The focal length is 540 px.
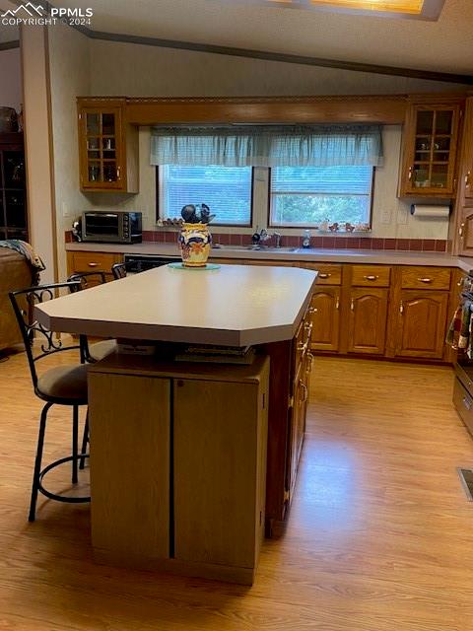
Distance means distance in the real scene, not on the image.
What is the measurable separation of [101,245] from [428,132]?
2976 mm

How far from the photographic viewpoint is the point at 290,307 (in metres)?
2.00

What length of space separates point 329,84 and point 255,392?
4.00 metres

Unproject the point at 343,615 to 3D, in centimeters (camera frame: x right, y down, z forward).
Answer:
(34, 96, 173)

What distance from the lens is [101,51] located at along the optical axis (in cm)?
518

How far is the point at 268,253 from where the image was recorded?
461 cm

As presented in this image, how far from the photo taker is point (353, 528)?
2215mm

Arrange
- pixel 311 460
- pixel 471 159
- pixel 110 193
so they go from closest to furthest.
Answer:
pixel 311 460, pixel 471 159, pixel 110 193

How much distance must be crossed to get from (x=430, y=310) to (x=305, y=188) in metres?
1.62

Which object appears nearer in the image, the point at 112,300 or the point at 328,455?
the point at 112,300

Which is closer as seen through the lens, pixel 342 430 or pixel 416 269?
pixel 342 430

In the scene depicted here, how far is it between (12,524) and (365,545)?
55.7 inches

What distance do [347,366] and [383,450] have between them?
1575 mm

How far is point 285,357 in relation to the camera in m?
2.02

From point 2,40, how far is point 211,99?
256 cm

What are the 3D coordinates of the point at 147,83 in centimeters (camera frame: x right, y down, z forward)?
(-85, -222, 516)

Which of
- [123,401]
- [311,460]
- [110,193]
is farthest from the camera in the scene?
[110,193]

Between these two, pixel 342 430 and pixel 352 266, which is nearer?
pixel 342 430

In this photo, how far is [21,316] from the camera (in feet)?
6.98

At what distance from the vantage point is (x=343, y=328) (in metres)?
4.60

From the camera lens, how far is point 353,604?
1783 millimetres

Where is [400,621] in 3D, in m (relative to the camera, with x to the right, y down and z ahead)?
(0.52, 0.97, 1.71)

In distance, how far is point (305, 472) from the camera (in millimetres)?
2686
